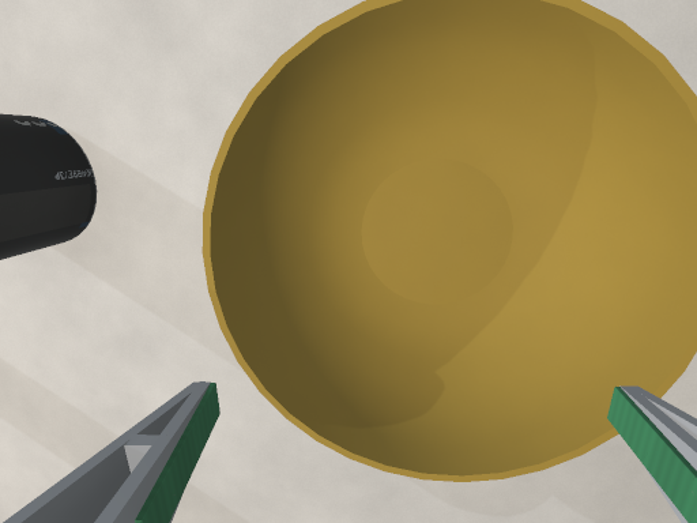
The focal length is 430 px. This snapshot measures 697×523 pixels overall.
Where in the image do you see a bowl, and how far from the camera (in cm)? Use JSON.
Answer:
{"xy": [459, 233], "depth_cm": 19.7}

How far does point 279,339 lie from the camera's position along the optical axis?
0.604 ft

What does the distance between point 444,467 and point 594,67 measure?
0.498ft

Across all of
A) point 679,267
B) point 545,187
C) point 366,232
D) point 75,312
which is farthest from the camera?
point 75,312

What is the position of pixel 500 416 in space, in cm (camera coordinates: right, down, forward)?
(6.4, 6.5, 18.0)

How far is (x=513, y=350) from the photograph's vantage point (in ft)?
0.63

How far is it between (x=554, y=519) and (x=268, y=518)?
0.545ft

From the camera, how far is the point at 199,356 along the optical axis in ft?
0.79

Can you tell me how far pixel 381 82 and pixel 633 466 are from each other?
22.5 cm

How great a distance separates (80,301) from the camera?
0.24 metres

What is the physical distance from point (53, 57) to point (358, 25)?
6.65 inches

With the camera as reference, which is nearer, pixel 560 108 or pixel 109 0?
pixel 560 108

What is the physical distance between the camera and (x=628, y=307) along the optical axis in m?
0.16

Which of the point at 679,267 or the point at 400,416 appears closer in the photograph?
the point at 679,267

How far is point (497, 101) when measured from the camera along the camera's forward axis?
0.550 feet

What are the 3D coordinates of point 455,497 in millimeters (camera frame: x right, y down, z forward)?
(60, 133, 240)

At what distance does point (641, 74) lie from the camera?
12.6 centimetres

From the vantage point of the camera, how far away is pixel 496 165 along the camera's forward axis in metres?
0.19
